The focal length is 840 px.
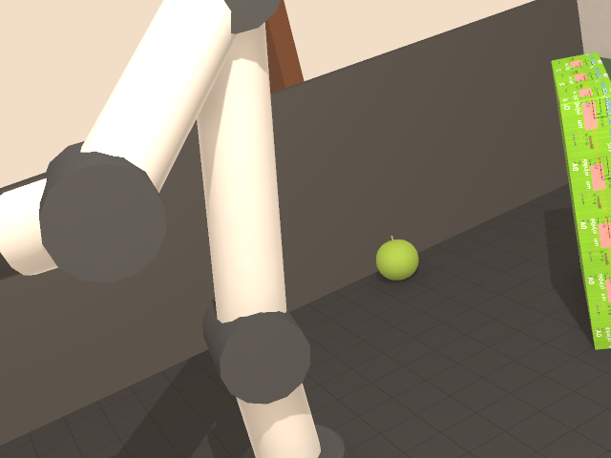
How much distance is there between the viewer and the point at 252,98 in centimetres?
70.2

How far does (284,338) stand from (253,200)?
0.424 feet

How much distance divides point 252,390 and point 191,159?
2.342 ft

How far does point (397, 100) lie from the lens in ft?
5.14

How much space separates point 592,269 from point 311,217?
700 millimetres

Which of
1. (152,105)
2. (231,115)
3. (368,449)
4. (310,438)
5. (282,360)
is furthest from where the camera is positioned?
(368,449)

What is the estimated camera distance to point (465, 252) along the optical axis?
1.27 m

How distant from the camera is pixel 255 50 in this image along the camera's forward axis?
0.69m

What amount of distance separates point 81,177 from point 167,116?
0.296 feet

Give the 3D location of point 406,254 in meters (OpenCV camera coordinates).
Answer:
(0.146, 0.037, 1.208)

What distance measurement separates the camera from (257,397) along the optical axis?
76.4 centimetres

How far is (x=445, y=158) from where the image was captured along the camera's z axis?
5.392 ft

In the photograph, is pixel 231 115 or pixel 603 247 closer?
pixel 231 115

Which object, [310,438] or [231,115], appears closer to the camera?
[231,115]

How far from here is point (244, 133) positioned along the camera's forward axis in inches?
27.80

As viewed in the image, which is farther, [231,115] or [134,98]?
[231,115]

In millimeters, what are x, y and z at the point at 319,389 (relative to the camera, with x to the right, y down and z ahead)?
(17, 195, 1012)

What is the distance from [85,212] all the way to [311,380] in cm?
53.4

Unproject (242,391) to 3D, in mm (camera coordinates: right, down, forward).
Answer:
(-57, 148, 758)

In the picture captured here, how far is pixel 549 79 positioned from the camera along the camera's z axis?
1719 mm

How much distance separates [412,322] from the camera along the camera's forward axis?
3.636 ft

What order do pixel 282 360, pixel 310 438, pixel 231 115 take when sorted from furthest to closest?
1. pixel 310 438
2. pixel 282 360
3. pixel 231 115

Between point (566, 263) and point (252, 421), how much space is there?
56.0 centimetres
